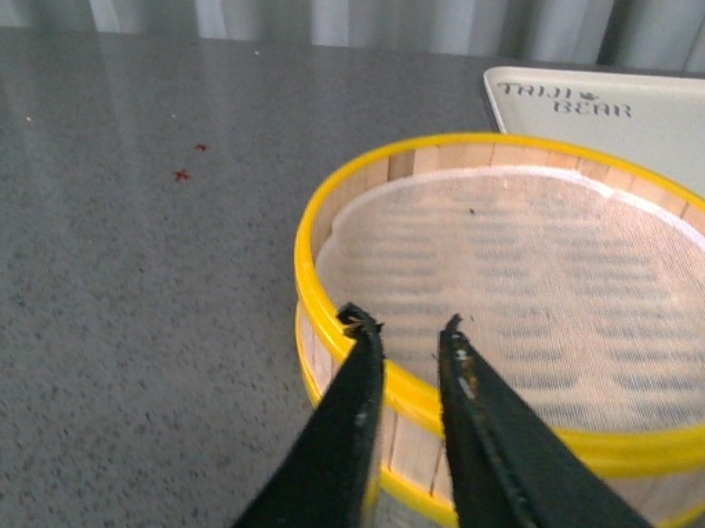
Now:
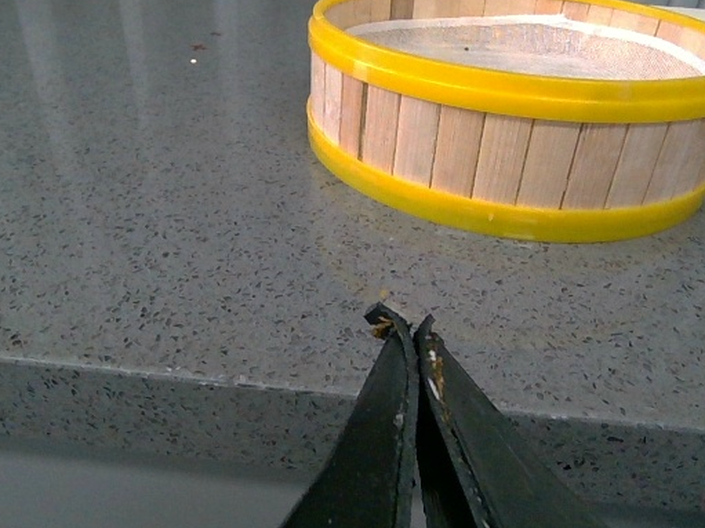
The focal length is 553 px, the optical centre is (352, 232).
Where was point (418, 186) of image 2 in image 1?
[419, 487]
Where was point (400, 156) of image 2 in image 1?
[398, 458]
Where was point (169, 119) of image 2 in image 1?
[146, 321]
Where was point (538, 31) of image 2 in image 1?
[552, 184]
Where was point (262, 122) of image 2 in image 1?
[248, 322]
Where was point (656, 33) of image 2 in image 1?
[682, 215]
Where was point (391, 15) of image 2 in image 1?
[389, 176]
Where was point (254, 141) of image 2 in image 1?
[238, 362]
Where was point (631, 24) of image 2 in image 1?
[654, 196]
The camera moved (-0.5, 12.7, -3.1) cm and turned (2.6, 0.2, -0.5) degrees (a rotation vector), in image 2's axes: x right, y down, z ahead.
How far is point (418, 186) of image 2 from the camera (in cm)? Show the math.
Match in image 1: (419, 487)
Lens distortion: small
Corrected for the turn = (419, 487) rotated by (-2.6, -0.2, 0.5) degrees = (416, 519)
Shift in y = 519 - 186 = 333 px
Pixels from centre = 519 - 232 = 287 px
Depth = (focal length · move down - pixels from centre · move ahead) / shift = (553 · 12.7 - 287 · (-3.1)) / 333 = (7023.1 - (-889.7)) / 333 = 7912.8 / 333 = 23.8 cm
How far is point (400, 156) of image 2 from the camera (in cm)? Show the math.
Match in image 1: (398, 458)
Lens distortion: small
Corrected for the turn = (398, 458) rotated by (-2.6, -0.2, 0.5) degrees = (395, 488)
Shift in y = 488 - 156 = 332 px
Pixels from centre = 488 - 232 = 256 px
Depth = (focal length · move down - pixels from centre · move ahead) / shift = (553 · 12.7 - 256 · (-3.1)) / 332 = (7023.1 - (-793.6)) / 332 = 7816.7 / 332 = 23.5 cm
